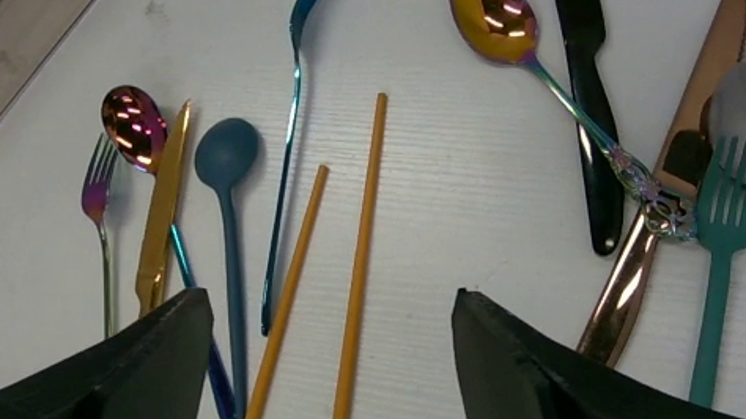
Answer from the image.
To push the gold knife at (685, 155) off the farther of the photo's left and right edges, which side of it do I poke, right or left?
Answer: right
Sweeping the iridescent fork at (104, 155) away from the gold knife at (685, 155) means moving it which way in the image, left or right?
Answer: left
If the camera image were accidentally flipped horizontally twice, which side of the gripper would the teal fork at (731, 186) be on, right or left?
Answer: right
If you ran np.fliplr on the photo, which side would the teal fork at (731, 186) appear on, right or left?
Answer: left
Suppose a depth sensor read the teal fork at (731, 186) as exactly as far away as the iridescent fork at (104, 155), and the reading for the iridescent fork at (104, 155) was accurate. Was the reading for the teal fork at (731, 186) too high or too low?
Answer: too high
